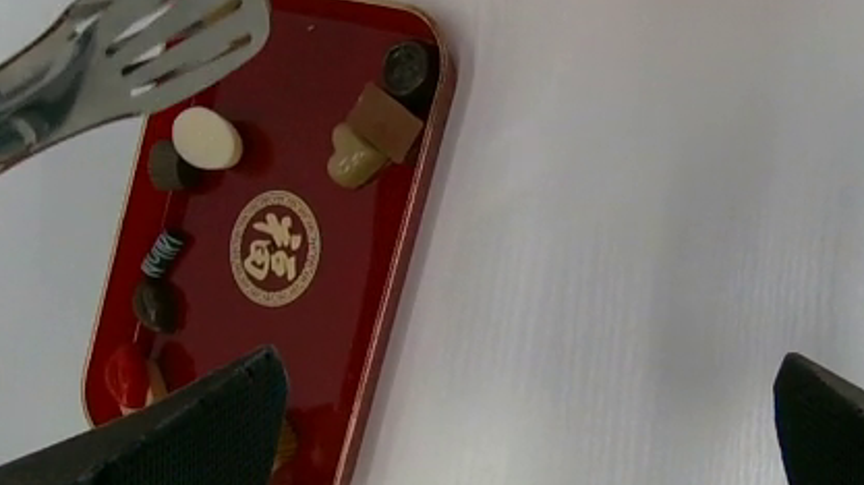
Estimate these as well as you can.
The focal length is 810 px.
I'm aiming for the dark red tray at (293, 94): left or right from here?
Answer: Left
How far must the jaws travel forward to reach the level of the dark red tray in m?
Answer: 0.233 m
